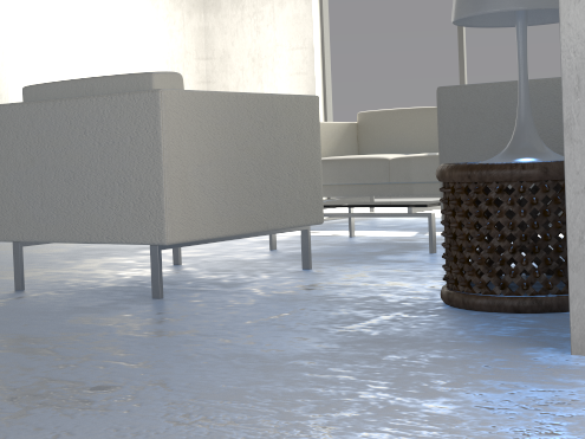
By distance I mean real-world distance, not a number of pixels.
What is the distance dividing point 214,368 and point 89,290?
1.39 meters

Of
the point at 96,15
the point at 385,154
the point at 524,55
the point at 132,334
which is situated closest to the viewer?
the point at 132,334

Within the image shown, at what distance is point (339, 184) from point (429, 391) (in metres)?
4.22

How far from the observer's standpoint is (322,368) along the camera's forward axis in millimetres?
1925

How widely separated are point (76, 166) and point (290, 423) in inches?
69.5

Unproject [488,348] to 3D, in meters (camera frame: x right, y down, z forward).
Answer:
(0.38, 0.25, 2.05)

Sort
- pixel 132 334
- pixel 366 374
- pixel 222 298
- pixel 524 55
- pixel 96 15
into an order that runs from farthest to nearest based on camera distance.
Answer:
1. pixel 96 15
2. pixel 222 298
3. pixel 524 55
4. pixel 132 334
5. pixel 366 374

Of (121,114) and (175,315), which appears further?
(121,114)

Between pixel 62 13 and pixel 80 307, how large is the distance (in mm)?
5631

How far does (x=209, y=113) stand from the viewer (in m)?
3.08

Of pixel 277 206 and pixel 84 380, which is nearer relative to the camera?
pixel 84 380

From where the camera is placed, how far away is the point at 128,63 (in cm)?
867

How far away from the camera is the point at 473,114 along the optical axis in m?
3.23

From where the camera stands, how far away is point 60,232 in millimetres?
3183

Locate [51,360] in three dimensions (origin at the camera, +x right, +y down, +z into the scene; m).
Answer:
(-0.48, 0.28, 2.11)

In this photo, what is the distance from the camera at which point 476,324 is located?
7.66 feet

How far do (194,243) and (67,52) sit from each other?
5403 millimetres

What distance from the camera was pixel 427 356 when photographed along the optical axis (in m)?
2.00

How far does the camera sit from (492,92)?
319 cm

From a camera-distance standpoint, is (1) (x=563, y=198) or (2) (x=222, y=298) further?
(2) (x=222, y=298)

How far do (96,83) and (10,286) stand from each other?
0.78 m

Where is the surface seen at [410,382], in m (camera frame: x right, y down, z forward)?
(0.20, 0.27, 1.78)

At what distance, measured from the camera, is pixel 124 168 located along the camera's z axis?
3.01m
